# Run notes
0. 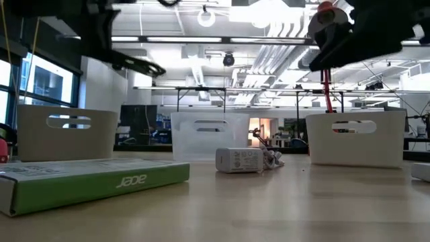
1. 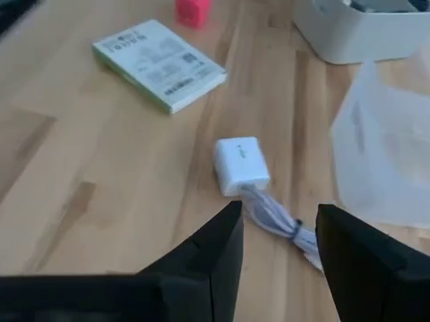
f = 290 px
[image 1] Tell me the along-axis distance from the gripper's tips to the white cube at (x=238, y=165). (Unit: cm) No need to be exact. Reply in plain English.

Along the gripper's pointing direction, the white cube at (x=238, y=165) lies ahead of the fingertips by 14 cm.

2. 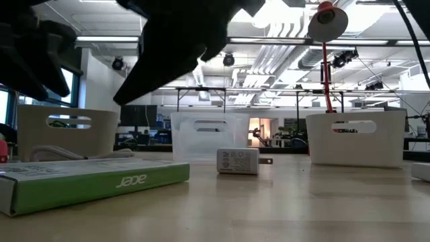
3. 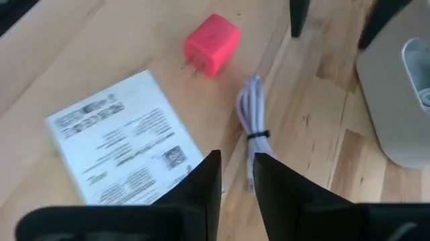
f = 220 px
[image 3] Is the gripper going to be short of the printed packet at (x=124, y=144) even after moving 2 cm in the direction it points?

yes

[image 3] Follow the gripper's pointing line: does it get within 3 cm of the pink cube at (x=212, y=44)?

no

